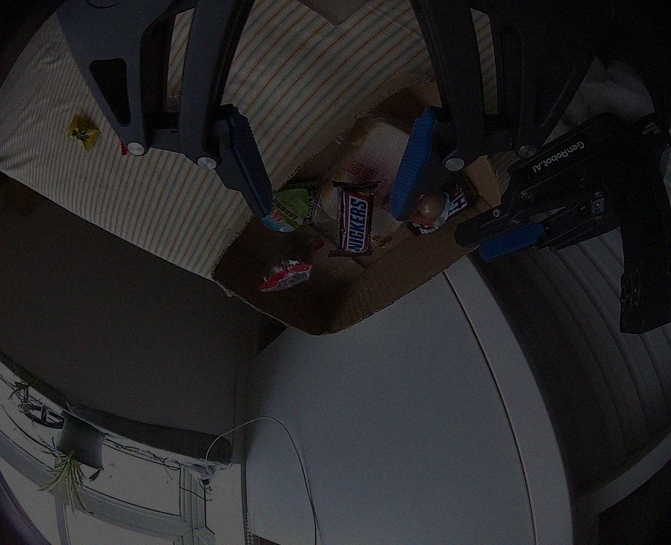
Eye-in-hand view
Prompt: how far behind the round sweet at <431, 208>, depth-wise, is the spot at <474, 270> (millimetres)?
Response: 47 millimetres

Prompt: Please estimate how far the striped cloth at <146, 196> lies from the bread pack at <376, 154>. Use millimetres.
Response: 240 millimetres

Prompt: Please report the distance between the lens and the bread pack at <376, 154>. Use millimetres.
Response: 187 millimetres

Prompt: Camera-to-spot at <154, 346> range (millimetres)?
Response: 546 millimetres

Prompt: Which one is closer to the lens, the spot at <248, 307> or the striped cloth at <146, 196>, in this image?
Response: the striped cloth at <146, 196>

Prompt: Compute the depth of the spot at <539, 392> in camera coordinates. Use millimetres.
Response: 160 millimetres

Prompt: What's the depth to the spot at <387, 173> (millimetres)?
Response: 198 millimetres

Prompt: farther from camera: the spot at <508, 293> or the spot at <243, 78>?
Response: the spot at <508, 293>

